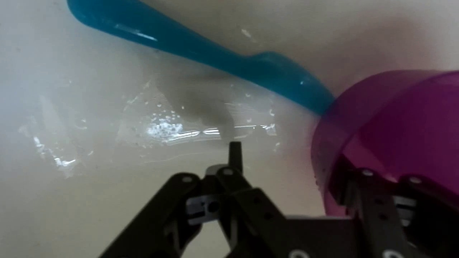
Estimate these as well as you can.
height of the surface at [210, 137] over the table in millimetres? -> 0 millimeters
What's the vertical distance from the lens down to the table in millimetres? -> 157 millimeters
